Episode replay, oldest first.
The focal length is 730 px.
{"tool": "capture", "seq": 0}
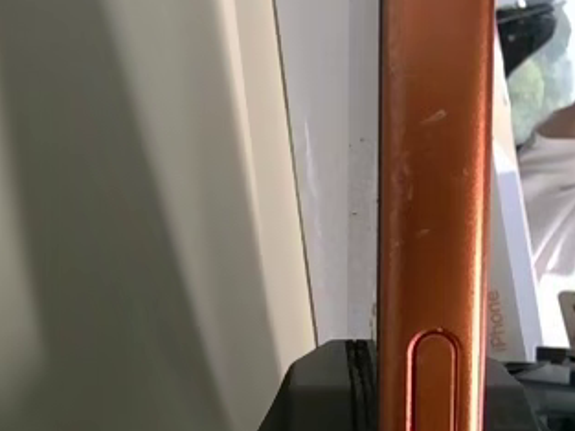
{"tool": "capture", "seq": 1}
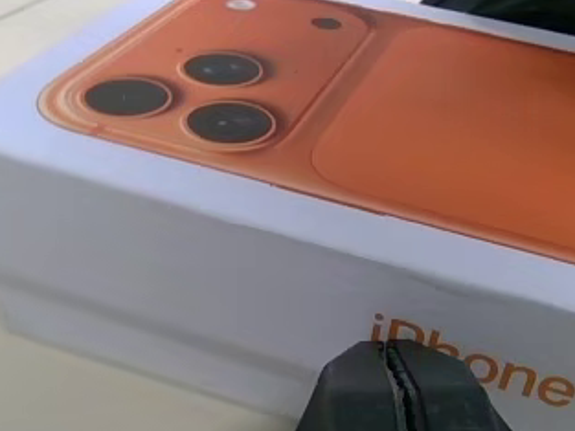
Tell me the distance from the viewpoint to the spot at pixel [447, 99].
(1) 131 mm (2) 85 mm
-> 1
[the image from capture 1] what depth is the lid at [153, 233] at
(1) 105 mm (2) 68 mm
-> 1
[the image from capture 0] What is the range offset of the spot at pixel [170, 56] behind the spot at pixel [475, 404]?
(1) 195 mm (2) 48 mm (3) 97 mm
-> 3
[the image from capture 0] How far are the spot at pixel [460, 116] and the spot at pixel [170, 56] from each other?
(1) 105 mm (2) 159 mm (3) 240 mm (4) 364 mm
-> 1
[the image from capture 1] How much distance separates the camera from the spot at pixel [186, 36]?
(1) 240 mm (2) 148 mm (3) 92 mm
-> 2
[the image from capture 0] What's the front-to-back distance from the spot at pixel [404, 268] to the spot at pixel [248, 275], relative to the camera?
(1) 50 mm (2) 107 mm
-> 2
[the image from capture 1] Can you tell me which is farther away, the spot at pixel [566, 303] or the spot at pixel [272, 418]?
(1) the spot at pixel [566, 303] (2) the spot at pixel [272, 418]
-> 2
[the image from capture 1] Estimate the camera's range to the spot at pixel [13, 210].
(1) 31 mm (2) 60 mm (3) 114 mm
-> 3
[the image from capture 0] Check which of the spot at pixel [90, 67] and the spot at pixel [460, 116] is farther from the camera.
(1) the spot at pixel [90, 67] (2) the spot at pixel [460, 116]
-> 1
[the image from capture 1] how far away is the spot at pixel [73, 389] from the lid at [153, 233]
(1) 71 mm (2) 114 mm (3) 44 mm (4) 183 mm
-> 3
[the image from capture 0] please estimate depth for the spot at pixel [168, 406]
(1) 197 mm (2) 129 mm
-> 2
